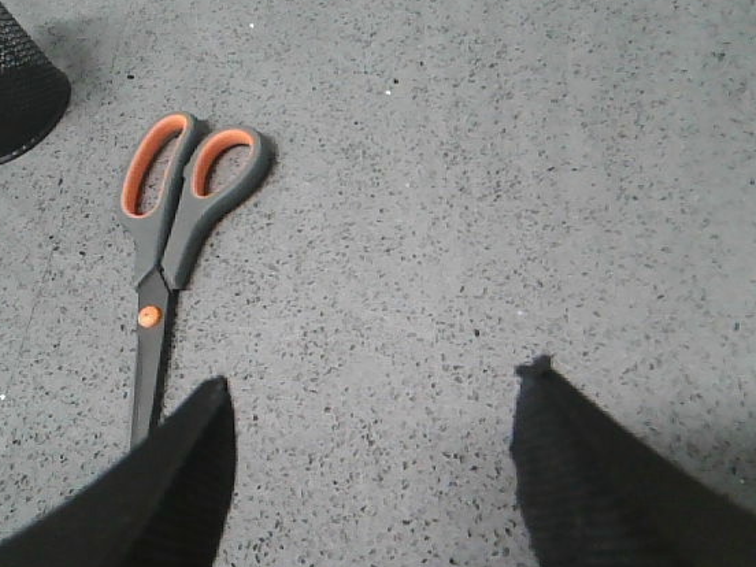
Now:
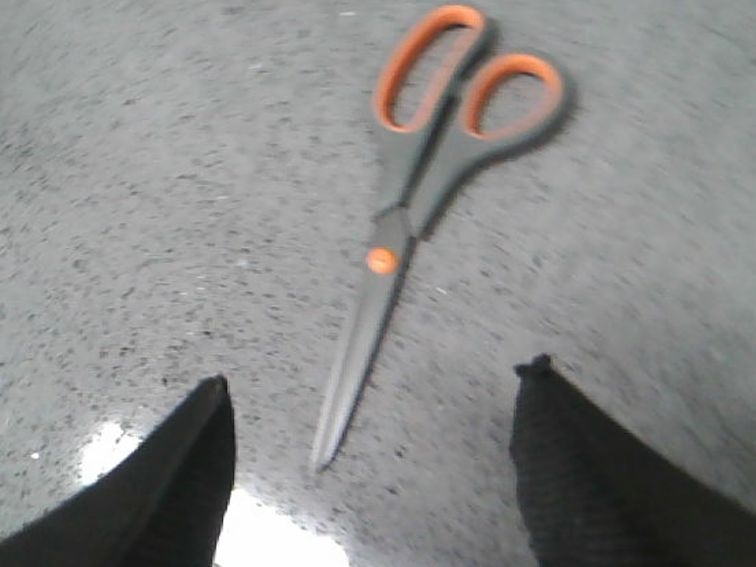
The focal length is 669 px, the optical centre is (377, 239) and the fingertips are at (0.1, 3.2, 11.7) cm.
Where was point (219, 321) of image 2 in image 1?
[24, 426]
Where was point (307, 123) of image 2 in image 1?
[74, 244]
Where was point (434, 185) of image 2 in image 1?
[180, 244]
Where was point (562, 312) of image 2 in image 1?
[300, 295]
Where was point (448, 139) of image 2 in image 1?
[183, 206]
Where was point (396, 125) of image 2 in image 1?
[142, 214]
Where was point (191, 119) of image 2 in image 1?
out of view
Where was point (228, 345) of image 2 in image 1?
[35, 443]
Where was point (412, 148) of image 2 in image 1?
[157, 224]
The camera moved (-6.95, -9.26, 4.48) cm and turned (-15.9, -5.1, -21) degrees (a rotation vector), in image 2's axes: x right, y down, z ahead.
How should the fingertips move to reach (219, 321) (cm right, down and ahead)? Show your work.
Same point in image 1: (24, 426)
Lens distortion: small
Without the rotation = (24, 426) rotated by (15.9, 5.1, 21) degrees = (92, 116)
Shift in y = 116 - 321 = -205 px
Pixels from centre = 116 - 239 = -123 px
Depth = (focal length * move down - pixels from centre * move ahead) / shift = (669 * (-9.26) - (-123) * 4.48) / (-205) = (-6194.94 - (-551.04)) / (-205) = -5643.9 / (-205) = 27.5 cm
Right of the camera = (x - centre x) * depth / focal length = (219 - 377) * 27.5 / 669 = -6.5 cm
Down from the camera = (y - centre y) * depth / focal length = (321 - 239) * 27.5 / 669 = 3.4 cm
From the fingertips = (right, down, depth) - fingertips = (-6.5, 3.4, 27.5) - (0.1, 3.2, 11.7) = (-6.6, 0.2, 15.8) cm
If I closed now, would that point be between the fingertips? no
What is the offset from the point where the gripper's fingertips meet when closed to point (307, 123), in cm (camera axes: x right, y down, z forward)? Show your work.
Same point in image 1: (74, 244)
Lens distortion: small
Without the rotation = (74, 244) rotated by (15.9, 5.1, 21) degrees = (180, -42)
Shift in y = -42 - 123 = -165 px
Pixels from centre = -42 - 239 = -281 px
Depth = (focal length * move down - pixels from centre * move ahead) / shift = (669 * (-9.26) - (-281) * 4.48) / (-165) = (-6194.94 - (-1258.88)) / (-165) = -4936.06 / (-165) = 29.9 cm
Right of the camera = (x - centre x) * depth / focal length = (307 - 377) * 29.9 / 669 = -3.1 cm
Down from the camera = (y - centre y) * depth / focal length = (123 - 239) * 29.9 / 669 = -5.2 cm
From the fingertips = (right, down, depth) - fingertips = (-3.1, -5.2, 29.9) - (0.1, 3.2, 11.7) = (-3.2, -8.4, 18.2) cm
If I closed now, would that point be between the fingertips? no
